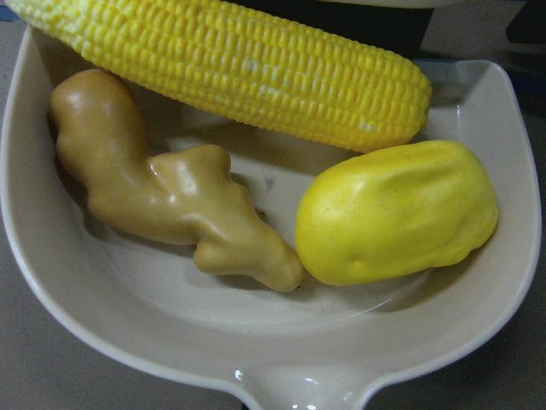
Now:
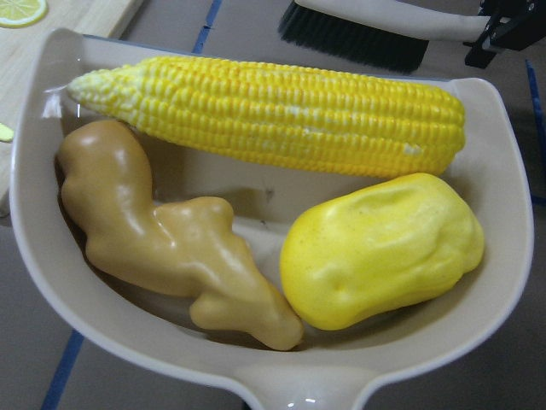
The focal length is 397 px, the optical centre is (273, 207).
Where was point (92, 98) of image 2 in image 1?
moved
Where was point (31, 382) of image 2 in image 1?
out of view
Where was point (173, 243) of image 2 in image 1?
moved
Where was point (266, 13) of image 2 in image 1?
out of view
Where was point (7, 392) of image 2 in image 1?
out of view
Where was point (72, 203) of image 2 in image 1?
moved
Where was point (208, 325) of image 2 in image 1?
moved
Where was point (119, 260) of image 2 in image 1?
moved
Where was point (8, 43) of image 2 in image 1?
out of view
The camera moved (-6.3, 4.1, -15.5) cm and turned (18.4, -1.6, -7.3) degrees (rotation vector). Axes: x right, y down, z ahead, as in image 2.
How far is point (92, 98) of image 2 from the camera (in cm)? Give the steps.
Match in image 1: it moved, so can't triangulate
Depth by eye ≈ 17.4 cm
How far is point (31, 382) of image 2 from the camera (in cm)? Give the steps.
Match in image 1: out of view, so can't triangulate
Depth by eye ≈ 26.9 cm
